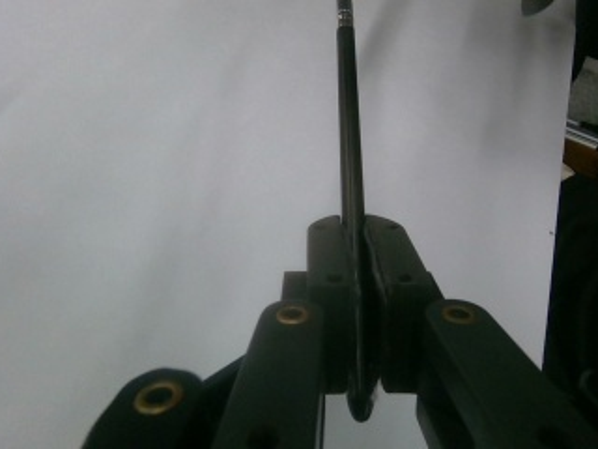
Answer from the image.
- Estimate the camera's range to the point at <249, 272>. Say it as you would aloud.
- eighteen centimetres
- What distance separates the point at <137, 275> from the camera? Say it as you would aloud.
- seventeen centimetres
- I'm trying to tell which is farther from the camera, the point at <501, 128> or the point at <367, 369>.
- the point at <501, 128>
- How far away does the point at <587, 120> sit from the point where this was shot? Say it as you would aloud.
- one hundred twenty centimetres
- Give me the depth of the point at <526, 30>. Say it as you would aloud.
- thirty-one centimetres
